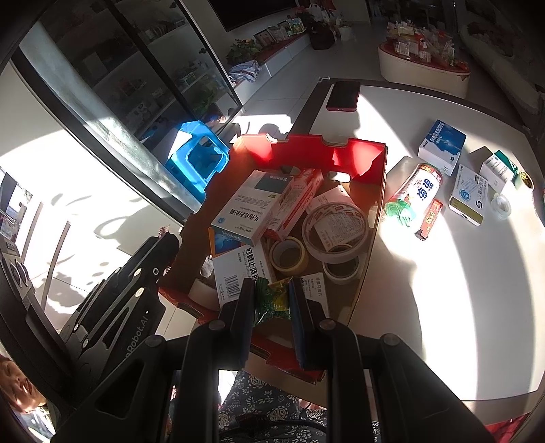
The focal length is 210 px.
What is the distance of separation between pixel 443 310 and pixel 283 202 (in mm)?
288

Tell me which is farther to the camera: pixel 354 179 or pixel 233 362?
pixel 354 179

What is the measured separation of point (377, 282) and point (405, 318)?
0.069 metres

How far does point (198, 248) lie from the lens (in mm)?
368

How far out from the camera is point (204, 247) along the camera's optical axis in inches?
14.79

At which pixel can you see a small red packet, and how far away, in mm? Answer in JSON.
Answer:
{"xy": [430, 218], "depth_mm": 256}

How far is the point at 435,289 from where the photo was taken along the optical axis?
216mm

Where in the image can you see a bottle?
(416, 194)

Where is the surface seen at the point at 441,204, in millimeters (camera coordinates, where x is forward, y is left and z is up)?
(253, -272, 47)

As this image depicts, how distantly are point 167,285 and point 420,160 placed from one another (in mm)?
504

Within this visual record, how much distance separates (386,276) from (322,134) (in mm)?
324

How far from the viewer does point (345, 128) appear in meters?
0.396

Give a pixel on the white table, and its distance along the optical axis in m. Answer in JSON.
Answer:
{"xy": [426, 307], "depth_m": 0.213}

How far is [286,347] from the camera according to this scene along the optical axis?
0.909ft

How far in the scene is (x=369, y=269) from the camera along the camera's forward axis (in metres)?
0.283

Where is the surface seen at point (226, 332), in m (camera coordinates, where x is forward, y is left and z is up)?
(0.075, 0.017, -0.038)

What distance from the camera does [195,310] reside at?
0.935 feet

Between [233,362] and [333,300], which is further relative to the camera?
[333,300]

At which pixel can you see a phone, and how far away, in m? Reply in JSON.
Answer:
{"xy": [344, 95], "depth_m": 0.427}

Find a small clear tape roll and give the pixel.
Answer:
(501, 205)

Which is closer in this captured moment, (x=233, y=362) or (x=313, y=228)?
(x=233, y=362)

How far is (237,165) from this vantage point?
1.258 feet
